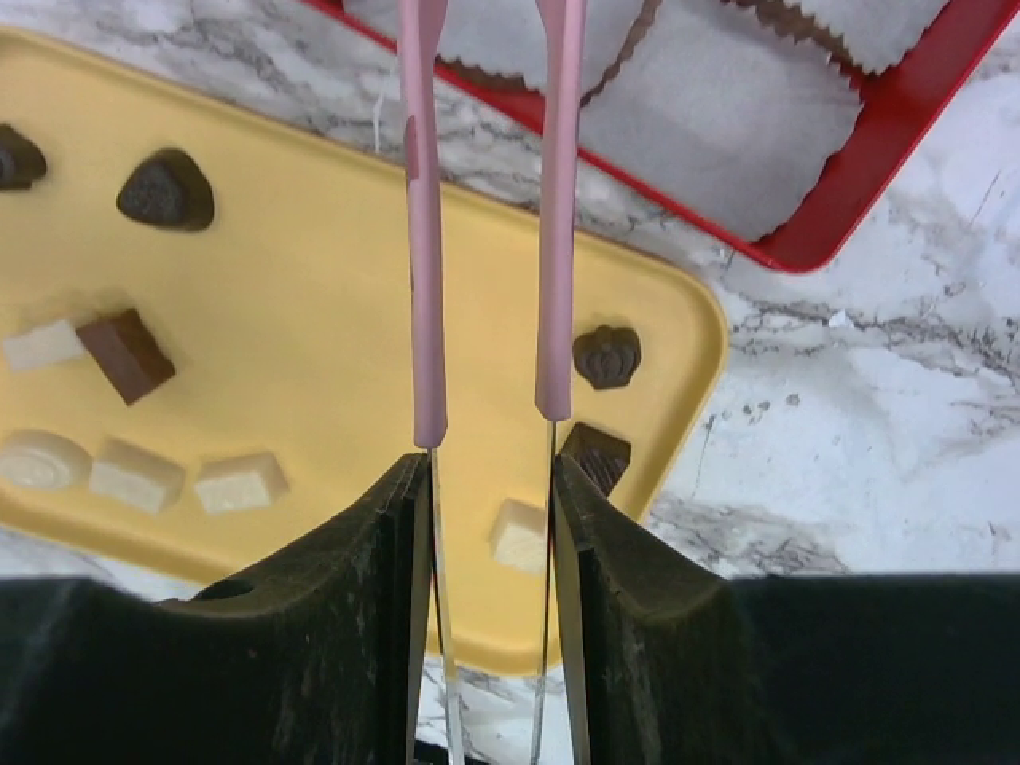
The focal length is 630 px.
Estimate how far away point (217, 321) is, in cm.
26.0
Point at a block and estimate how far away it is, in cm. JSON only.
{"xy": [133, 477], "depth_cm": 27.7}
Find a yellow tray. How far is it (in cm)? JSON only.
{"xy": [278, 309], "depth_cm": 25.6}
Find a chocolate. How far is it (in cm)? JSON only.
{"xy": [168, 192], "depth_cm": 22.3}
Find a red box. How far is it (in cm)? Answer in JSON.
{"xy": [904, 99], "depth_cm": 18.1}
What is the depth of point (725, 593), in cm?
3.4
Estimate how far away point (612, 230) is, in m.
0.239
